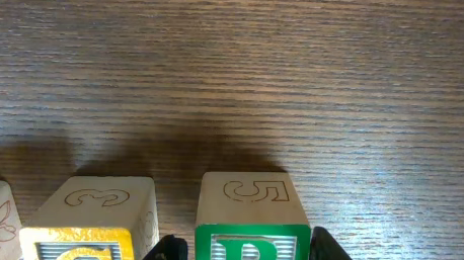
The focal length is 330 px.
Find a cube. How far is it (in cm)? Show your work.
Position in the image: (251, 232)
Endpoints: (196, 242), (309, 242)
Span in the image = 309 - 196 = 113 px
Actual span ≈ 2.9 cm
Depth = focal length × actual span / span in the image = 330 × 2.9 / 113 = 8.5 cm
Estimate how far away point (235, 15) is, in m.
0.098
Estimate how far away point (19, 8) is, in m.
0.096
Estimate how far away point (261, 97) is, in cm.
10.6
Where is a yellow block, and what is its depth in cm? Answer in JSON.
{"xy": [33, 236], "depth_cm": 8.6}
